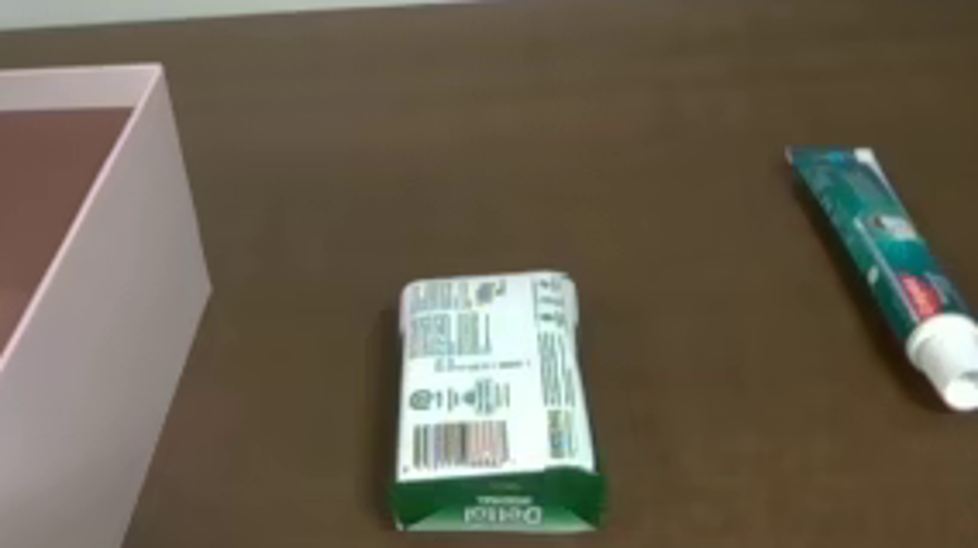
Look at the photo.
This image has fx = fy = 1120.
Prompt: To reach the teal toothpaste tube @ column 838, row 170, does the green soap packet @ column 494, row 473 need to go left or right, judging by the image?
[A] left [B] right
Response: [B]

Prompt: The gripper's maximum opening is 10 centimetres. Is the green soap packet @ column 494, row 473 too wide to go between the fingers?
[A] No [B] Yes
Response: [A]

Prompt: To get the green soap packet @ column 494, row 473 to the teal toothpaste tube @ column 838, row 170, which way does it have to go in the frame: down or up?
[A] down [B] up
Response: [B]

